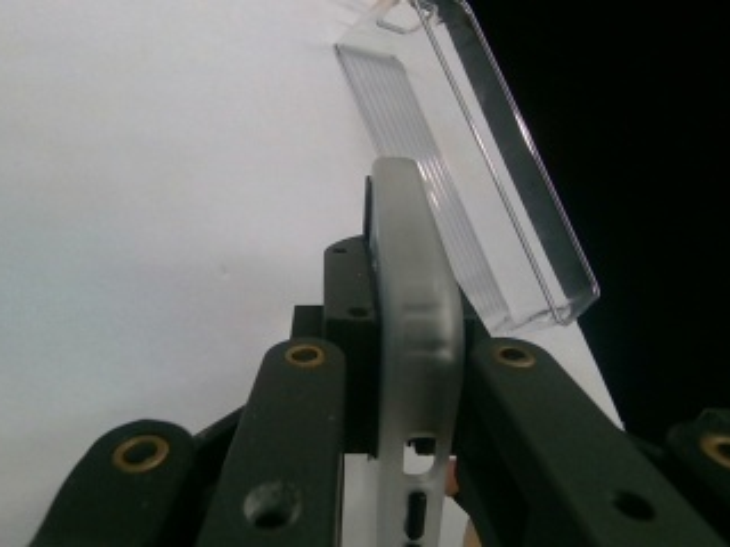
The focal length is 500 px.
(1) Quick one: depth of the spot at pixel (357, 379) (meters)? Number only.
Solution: 0.086
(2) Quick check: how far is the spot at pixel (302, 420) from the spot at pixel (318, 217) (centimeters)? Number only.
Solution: 24.1
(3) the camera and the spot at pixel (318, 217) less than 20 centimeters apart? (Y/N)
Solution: N
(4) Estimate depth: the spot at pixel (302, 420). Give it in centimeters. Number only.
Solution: 6.1
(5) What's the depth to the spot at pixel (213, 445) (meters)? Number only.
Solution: 0.068
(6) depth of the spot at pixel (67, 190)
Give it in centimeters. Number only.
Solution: 18.9
